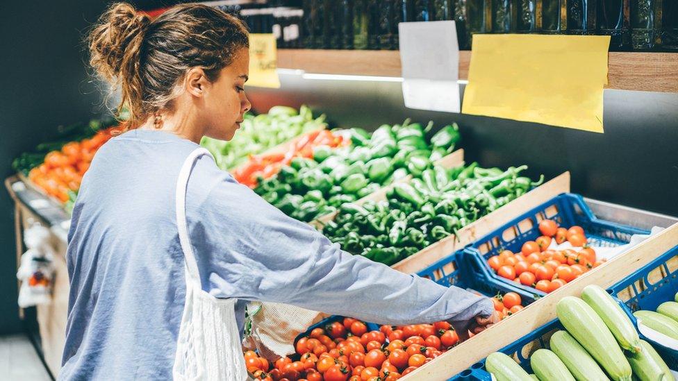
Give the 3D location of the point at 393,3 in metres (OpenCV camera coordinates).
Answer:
(0.28, -0.96, 3.25)

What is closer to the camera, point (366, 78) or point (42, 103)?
point (366, 78)

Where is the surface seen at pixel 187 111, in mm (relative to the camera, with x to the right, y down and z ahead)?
(-397, -208, 1679)

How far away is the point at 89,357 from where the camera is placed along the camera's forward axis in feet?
5.30

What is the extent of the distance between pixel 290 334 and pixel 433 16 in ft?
5.72

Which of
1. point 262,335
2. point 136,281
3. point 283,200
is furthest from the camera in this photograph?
point 283,200

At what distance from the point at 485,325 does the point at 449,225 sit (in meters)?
0.94

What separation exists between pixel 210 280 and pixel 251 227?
17 cm

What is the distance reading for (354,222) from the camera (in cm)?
313

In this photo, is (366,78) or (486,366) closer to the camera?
(486,366)

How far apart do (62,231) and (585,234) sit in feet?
10.0

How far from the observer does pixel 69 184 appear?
5027 millimetres

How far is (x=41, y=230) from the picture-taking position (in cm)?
459

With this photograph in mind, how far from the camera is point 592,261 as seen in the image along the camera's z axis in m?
2.52

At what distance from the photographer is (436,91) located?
2.86m

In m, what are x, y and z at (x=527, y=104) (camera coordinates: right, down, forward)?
(0.70, -0.32, 2.37)

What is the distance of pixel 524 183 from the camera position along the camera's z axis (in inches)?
121

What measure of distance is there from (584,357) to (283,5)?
3095mm

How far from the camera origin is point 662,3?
2.04 meters

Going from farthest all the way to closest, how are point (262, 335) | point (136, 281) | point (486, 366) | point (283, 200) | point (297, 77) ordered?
point (297, 77)
point (283, 200)
point (262, 335)
point (486, 366)
point (136, 281)

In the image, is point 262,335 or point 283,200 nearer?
point 262,335

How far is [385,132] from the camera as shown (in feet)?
13.4

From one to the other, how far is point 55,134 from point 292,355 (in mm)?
4614
